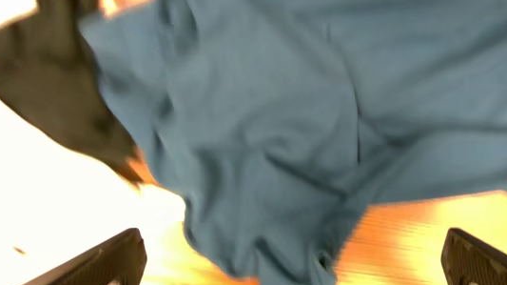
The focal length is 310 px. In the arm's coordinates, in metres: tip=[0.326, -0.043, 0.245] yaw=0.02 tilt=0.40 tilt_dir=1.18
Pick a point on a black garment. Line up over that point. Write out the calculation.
Black garment: at (43, 71)
Going straight down, the gripper lands at: (257, 143)
Gap right in the image ≈ -0.189 m
Gap up in the image ≈ 0.071 m
Image right, in the arm's axes = (cos(yaw), sin(yaw)) = (cos(0.02), sin(0.02)) = (1.000, 0.020)
Image up, in the arm's axes = (-sin(yaw), cos(yaw)) = (-0.020, 1.000)
Move = gap right × image right + gap up × image up = -0.189 × (1.000, 0.020) + 0.071 × (-0.020, 1.000) = (-0.190, 0.067) m
Goal = tip + move = (0.326, -0.043) + (-0.190, 0.067) = (0.136, 0.024) m
Length of the move = √((-0.190)² + 0.067²) = 0.201 m
Lined up to begin with (within 0.02 m)? 0.201 ≥ 0.02, so no
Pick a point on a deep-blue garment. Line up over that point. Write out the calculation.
Deep-blue garment: at (326, 87)
Going straight down, the gripper lands at: (257, 143)
Gap right in the image ≈ 0.078 m
Gap up in the image ≈ 0.064 m
Image right, in the arm's axes = (cos(yaw), sin(yaw)) = (cos(0.02), sin(0.02)) = (1.000, 0.020)
Image up, in the arm's axes = (-sin(yaw), cos(yaw)) = (-0.020, 1.000)
Move = gap right × image right + gap up × image up = 0.078 × (1.000, 0.020) + 0.064 × (-0.020, 1.000) = (0.077, 0.066) m
Goal = tip + move = (0.326, -0.043) + (0.077, 0.066) = (0.403, 0.023) m
Length of the move = √(0.077² + 0.066²) = 0.101 m
Lined up to begin with (within 0.02 m)? 0.101 ≥ 0.02, so no
